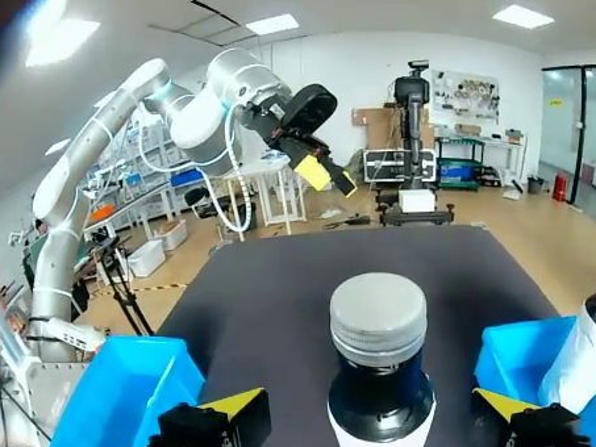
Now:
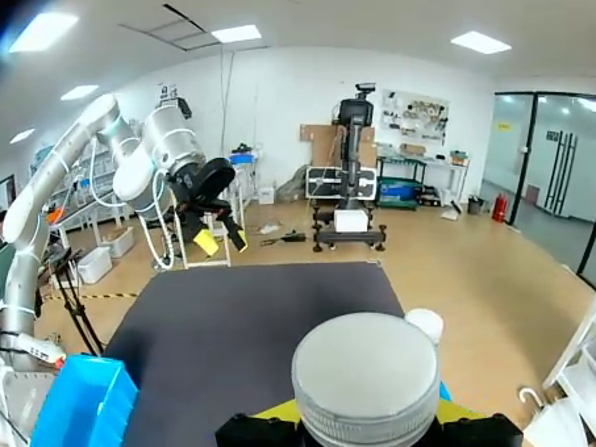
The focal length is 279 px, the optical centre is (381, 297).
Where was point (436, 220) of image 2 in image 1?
[498, 200]
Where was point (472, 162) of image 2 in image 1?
[529, 140]
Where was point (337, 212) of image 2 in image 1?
[402, 192]
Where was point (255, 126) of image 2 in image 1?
hidden
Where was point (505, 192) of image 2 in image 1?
[562, 171]
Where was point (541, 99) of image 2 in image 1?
[588, 73]
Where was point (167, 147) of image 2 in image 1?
[243, 81]
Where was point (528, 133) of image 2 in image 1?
[581, 108]
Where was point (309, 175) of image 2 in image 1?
[367, 159]
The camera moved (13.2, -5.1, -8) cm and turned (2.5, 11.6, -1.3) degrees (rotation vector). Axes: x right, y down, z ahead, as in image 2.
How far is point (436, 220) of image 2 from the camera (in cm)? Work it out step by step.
In image 1: (498, 200)
Lens distortion: too large to triangulate
Depth ~ 363.4 cm
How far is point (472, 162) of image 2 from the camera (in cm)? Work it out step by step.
In image 1: (529, 140)
Lens distortion: too large to triangulate
Depth ~ 432.8 cm
